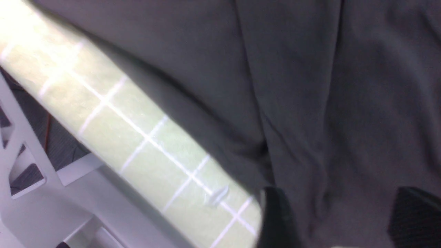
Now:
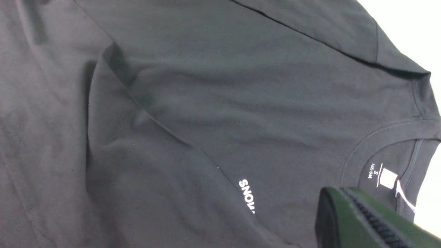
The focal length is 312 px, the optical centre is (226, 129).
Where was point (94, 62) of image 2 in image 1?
out of view
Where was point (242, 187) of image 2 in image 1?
out of view
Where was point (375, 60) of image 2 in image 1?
out of view
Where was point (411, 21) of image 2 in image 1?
out of view
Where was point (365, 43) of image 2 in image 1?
out of view
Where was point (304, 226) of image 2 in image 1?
out of view
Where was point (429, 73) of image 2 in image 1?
out of view
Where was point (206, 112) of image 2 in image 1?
out of view
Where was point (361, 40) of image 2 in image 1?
out of view
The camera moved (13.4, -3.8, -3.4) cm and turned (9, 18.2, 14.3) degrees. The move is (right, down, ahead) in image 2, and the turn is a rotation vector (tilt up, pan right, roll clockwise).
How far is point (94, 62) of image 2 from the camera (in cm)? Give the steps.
Match in image 1: out of view, so can't triangulate
Depth by eye ≈ 33.2 cm
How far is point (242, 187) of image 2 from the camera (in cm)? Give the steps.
Match in image 1: out of view, so can't triangulate
Depth by eye ≈ 33.1 cm
